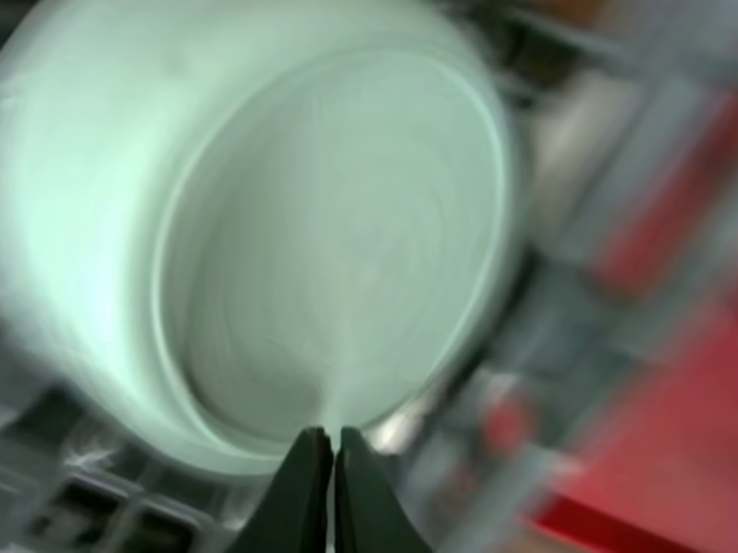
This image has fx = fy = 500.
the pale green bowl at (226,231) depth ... 11.1 cm
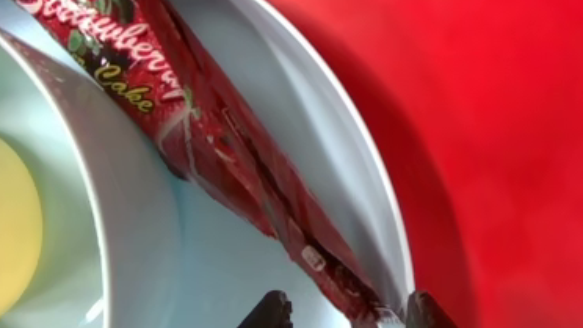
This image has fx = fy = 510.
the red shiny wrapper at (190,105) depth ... 11.1 cm
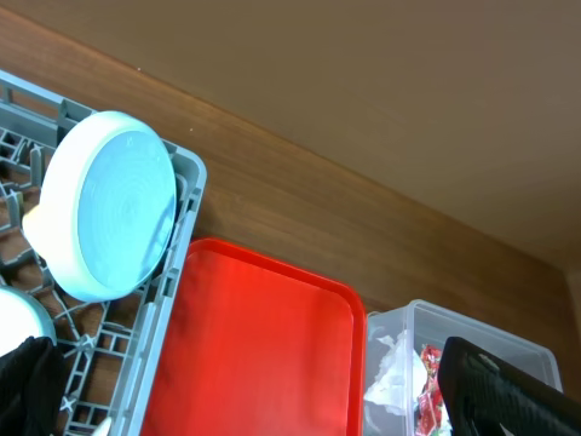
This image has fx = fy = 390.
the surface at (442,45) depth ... 48.0 cm
